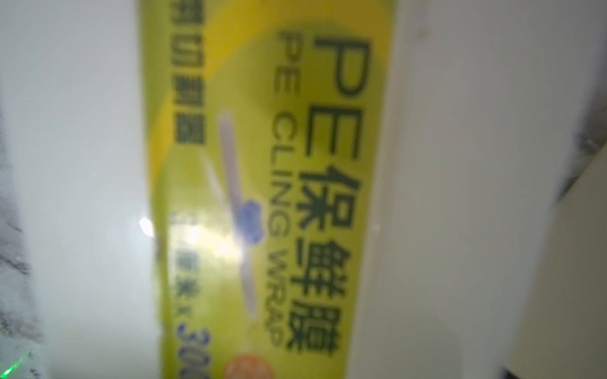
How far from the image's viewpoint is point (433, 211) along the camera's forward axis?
0.407 feet

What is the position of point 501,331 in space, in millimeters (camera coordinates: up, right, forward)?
(-78, 117, 137)

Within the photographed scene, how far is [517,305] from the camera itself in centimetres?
13.4

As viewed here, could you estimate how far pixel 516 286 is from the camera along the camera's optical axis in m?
0.132

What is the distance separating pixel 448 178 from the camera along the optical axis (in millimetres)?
120

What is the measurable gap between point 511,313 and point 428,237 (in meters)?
0.067

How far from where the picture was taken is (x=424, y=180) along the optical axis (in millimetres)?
121

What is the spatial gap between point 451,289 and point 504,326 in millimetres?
40

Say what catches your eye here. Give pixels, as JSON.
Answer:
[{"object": "yellow-green label", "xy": [266, 194]}]

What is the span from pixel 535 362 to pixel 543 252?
0.065 metres

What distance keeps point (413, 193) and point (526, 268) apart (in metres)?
0.077

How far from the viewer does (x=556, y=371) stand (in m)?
0.141

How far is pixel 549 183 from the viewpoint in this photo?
0.120 meters

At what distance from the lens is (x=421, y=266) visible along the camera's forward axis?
0.130m

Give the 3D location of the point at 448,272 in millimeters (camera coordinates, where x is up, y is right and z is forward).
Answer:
(-44, 83, 131)
